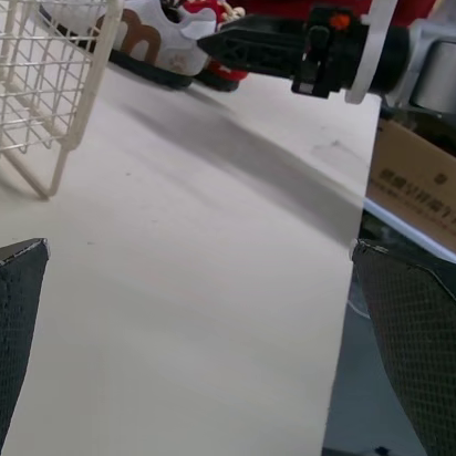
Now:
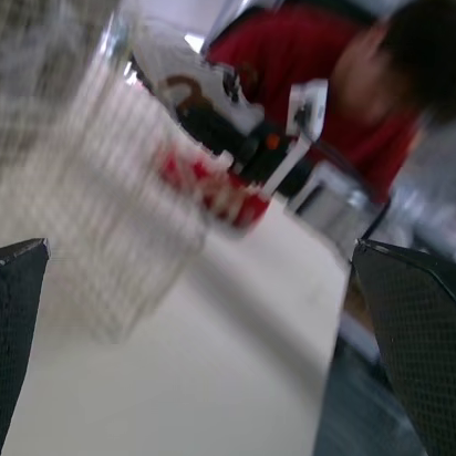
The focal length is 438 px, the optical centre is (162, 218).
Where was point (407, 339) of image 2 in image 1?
on the gripper
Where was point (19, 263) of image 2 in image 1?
on the gripper
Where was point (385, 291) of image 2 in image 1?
on the gripper
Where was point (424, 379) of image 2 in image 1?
on the gripper
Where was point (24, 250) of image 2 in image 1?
on the gripper
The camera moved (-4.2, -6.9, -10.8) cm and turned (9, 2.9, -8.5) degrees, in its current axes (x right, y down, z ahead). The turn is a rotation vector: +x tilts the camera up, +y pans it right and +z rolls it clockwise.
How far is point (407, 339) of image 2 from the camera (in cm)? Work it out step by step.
Same point in image 1: it moves with the camera, so can't triangulate
Depth by eye ≈ 7.9 cm
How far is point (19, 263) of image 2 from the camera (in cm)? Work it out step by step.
Same point in image 1: it moves with the camera, so can't triangulate
Depth by eye ≈ 8.3 cm
